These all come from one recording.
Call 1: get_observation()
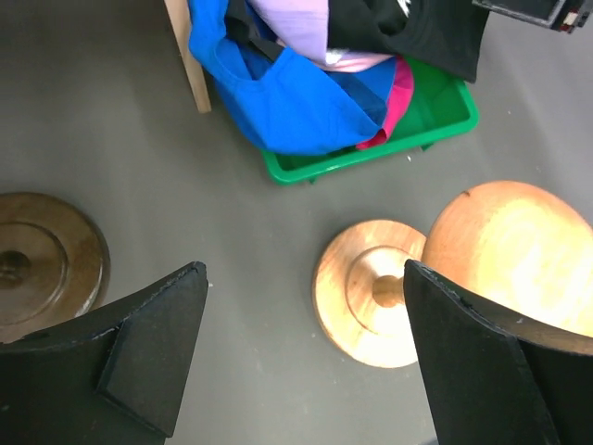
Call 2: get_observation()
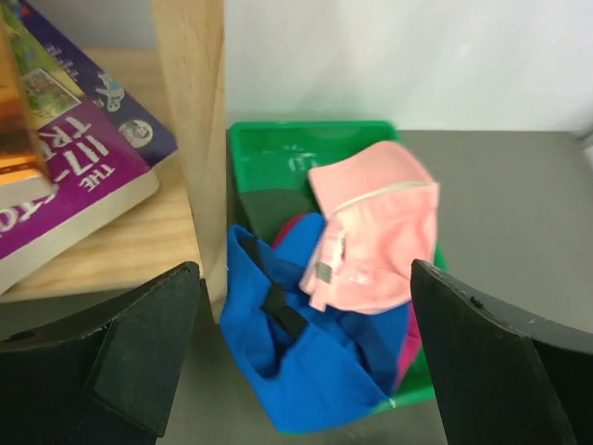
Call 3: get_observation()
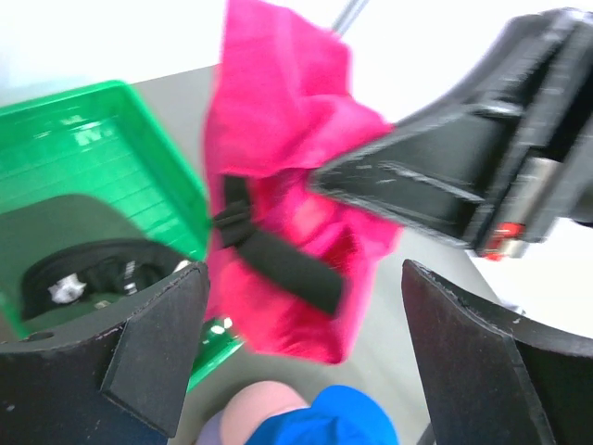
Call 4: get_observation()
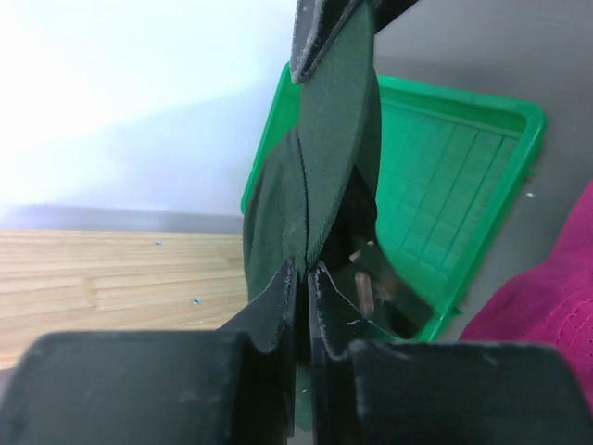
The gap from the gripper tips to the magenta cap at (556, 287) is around 4.1 inches.
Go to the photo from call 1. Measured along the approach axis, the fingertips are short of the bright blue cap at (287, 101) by 7.2 inches.
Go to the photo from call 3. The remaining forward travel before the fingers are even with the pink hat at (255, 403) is 0.8 inches.
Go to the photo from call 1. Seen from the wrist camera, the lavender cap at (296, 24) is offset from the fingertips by 0.3 inches left.
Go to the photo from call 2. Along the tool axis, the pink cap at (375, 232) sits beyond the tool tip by 8.7 inches.
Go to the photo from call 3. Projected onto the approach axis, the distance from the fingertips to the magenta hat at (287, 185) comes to 1.8 inches.
